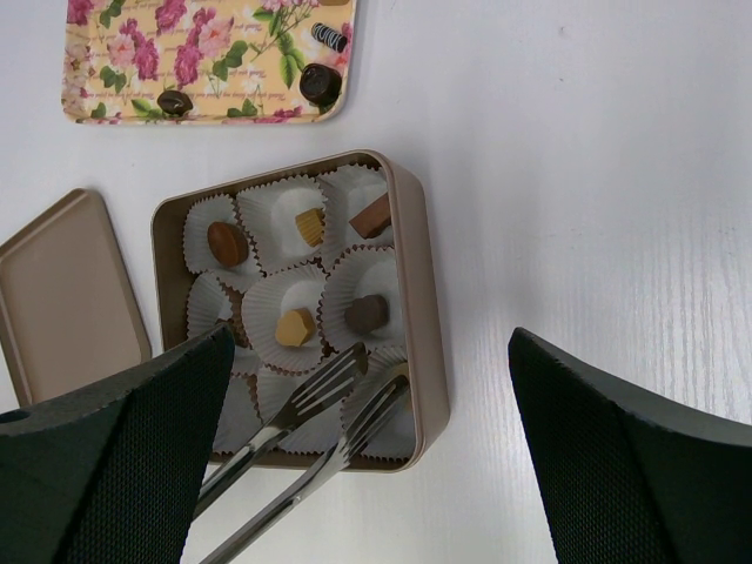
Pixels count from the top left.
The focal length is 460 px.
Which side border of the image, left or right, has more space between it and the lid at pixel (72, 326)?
Right.

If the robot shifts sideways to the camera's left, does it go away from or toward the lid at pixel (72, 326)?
Toward.

